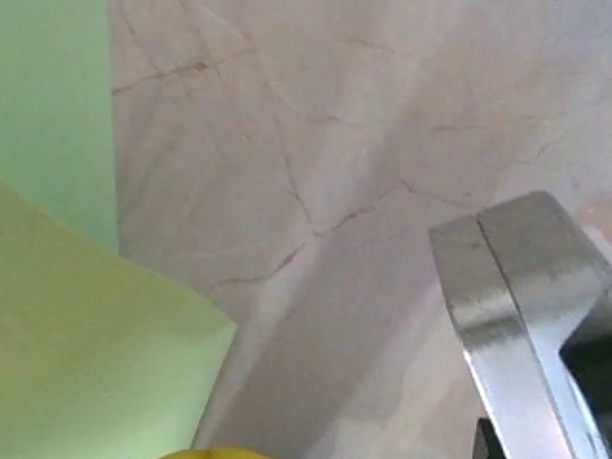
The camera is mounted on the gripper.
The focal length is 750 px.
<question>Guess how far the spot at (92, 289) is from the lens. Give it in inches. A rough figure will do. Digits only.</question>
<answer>5</answer>
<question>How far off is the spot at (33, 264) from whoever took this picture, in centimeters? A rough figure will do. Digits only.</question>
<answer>11</answer>
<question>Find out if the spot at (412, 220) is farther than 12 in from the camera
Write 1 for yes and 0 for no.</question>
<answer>0</answer>
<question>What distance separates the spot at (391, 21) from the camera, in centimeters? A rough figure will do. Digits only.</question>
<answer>17</answer>
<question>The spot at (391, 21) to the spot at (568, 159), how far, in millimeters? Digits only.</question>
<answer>150</answer>
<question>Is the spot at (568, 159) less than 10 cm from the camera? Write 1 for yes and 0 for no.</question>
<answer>0</answer>
